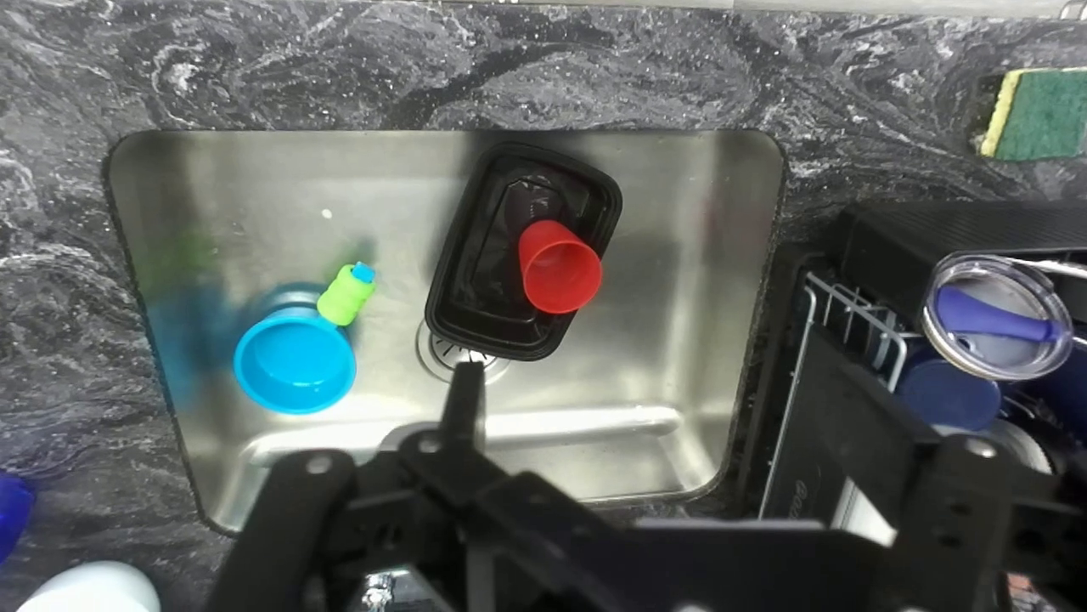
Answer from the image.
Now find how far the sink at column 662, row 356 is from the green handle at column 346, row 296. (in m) ~0.375 m
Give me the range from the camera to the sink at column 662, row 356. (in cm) ~75.9 cm
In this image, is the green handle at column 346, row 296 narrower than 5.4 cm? Yes
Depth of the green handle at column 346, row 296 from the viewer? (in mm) ~627 mm
